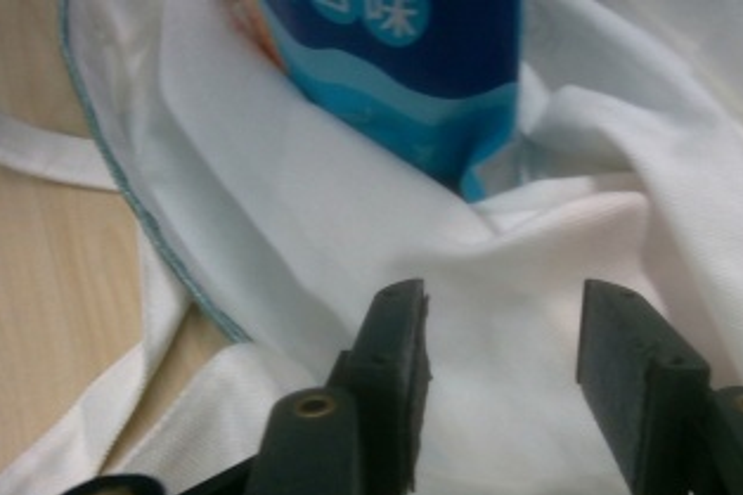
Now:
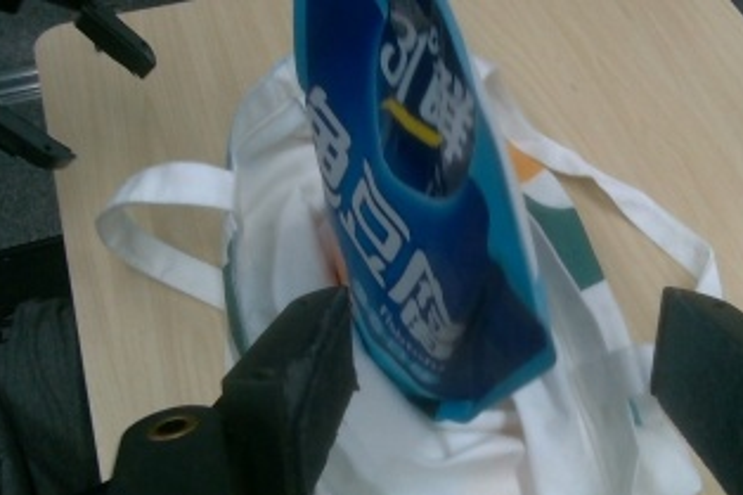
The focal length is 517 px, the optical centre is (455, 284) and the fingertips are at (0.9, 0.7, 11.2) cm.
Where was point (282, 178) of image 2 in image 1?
out of view
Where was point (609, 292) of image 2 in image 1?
out of view
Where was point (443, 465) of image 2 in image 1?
[492, 246]
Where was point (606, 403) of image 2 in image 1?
out of view
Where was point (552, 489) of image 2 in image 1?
[724, 250]
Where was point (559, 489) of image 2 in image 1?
[739, 246]
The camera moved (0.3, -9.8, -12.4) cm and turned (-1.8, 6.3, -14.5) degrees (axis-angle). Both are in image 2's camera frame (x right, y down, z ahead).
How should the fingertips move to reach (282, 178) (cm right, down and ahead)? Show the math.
Match in image 1: out of view, so can't triangulate
Estimated depth ≈ 31.6 cm
Right of the camera = (x - centre x) × depth / focal length = (282 - 455) × 31.6 / 517 = -10.6 cm
Down from the camera = (y - centre y) × depth / focal length = (178 - 284) × 31.6 / 517 = -6.5 cm
Offset = (right, down, depth) - fingertips = (-10.6, -6.5, 31.6) - (0.9, 0.7, 11.2) = (-11.5, -7.2, 20.4) cm
Between the fingers? no
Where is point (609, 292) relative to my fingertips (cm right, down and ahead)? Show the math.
Match in image 1: out of view, so can't triangulate
Estimated depth ≈ 32.2 cm
Right of the camera = (x - centre x) × depth / focal length = (609 - 455) × 32.2 / 517 = 9.6 cm
Down from the camera = (y - centre y) × depth / focal length = (292 - 284) × 32.2 / 517 = 0.5 cm
Offset = (right, down, depth) - fingertips = (9.6, 0.5, 32.2) - (0.9, 0.7, 11.2) = (8.7, -0.2, 21.0) cm
Between the fingers? no
